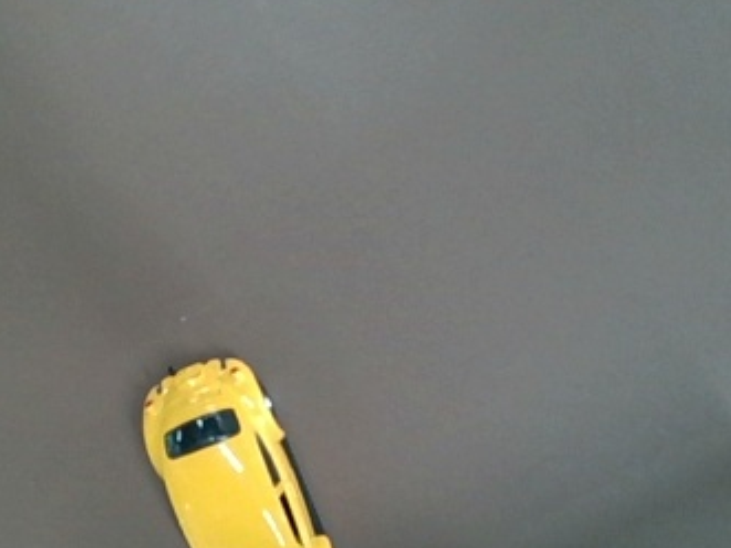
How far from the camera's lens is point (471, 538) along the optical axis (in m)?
0.312

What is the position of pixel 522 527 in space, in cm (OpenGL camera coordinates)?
(5.6, -9.2, -31.3)

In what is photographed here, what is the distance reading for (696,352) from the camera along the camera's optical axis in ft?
1.035

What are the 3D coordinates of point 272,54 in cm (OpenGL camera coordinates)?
(-3.3, 7.6, -30.4)

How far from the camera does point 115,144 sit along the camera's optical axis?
301mm

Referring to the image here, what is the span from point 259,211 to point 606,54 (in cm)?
12.9

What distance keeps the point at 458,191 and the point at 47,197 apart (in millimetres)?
146

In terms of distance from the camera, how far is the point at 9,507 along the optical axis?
300 mm

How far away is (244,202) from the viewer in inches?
11.98

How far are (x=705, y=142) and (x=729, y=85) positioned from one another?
0.020 m

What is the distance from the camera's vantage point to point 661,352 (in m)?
0.315

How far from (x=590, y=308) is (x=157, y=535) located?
0.177 metres

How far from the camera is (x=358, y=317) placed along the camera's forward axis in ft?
1.011

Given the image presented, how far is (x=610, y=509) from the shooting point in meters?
0.315

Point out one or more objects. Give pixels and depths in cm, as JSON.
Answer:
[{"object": "car", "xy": [241, 531], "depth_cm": 27.7}]
